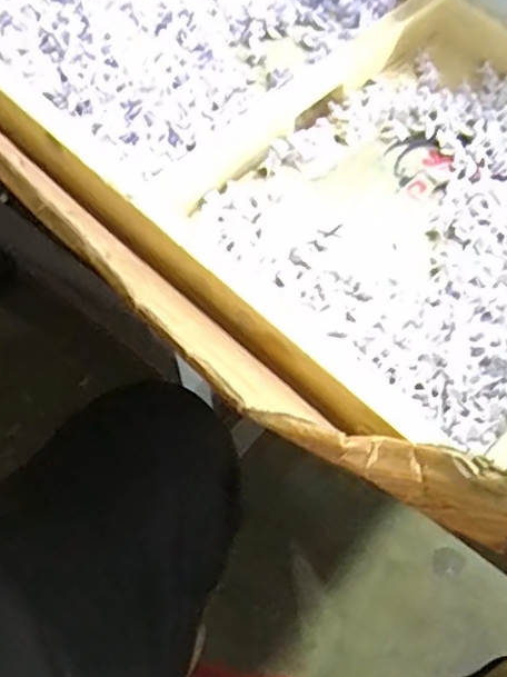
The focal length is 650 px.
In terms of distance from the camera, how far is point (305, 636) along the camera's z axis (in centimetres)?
88.3

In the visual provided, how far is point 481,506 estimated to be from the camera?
19.0cm

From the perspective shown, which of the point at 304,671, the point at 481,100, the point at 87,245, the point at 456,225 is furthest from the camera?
the point at 304,671

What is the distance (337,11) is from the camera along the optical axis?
324 millimetres

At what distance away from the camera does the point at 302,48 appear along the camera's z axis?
31.7 cm

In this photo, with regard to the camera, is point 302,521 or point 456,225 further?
point 302,521

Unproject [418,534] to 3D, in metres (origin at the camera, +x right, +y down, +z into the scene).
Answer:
(0.248, 0.294, 0.941)

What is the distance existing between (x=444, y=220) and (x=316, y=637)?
77.5cm

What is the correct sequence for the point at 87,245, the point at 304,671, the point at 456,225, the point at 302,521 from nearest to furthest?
1. the point at 87,245
2. the point at 456,225
3. the point at 304,671
4. the point at 302,521

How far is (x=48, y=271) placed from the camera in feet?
3.739

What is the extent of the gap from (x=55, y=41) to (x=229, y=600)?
2.641ft

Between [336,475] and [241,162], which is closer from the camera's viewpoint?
[241,162]

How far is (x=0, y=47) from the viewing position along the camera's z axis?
29.5 cm

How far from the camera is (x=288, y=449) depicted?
3.213 feet

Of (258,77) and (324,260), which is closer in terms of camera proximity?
(324,260)

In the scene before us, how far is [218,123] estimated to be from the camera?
0.288 meters

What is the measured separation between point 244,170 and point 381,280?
75 millimetres

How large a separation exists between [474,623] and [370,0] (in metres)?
0.838

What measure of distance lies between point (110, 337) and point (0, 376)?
19.7 centimetres

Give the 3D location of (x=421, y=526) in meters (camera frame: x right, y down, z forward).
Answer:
(0.253, 0.283, 0.943)

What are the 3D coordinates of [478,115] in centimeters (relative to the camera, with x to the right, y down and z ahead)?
(10.2, -10.0, 29.5)

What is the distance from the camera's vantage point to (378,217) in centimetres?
27.2

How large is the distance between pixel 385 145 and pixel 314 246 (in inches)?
2.62
